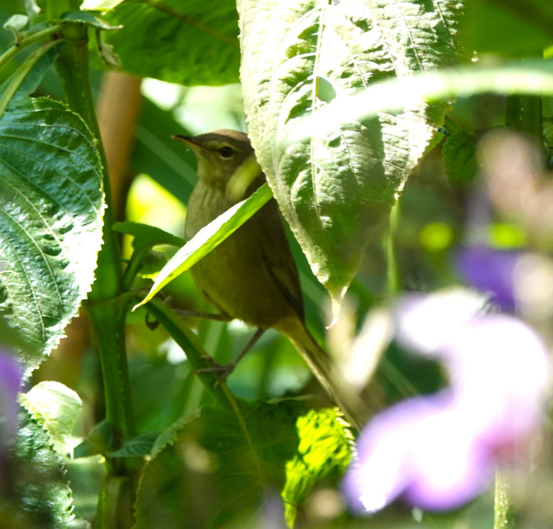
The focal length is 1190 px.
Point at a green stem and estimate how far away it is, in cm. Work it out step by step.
Pixel: (102, 294)
Edge pixels: (52, 0), (126, 526)
Apparent size = √((126 - 52)² + (526 - 0)²) = 531 px
Actual size ≈ 24.8 cm
Depth = focal length · actual size / apparent size = 1190 · 24.8 / 531 = 55.6 cm
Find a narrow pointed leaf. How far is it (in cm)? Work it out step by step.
Pixel: (209, 238)
Edge pixels: (132, 308), (268, 188)
Apparent size = √((268 - 132)² + (308 - 188)²) = 181 px
Actual size ≈ 7.1 cm
Depth = focal length · actual size / apparent size = 1190 · 7.1 / 181 = 46.7 cm
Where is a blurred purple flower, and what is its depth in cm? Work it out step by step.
Pixel: (456, 414)
Edge pixels: (375, 511), (506, 315)
Apparent size = √((506 - 375)² + (511 - 315)²) = 236 px
Actual size ≈ 7.4 cm
Depth = focal length · actual size / apparent size = 1190 · 7.4 / 236 = 37.3 cm
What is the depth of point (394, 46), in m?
0.437
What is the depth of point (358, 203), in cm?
42.1
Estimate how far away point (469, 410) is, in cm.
36.3
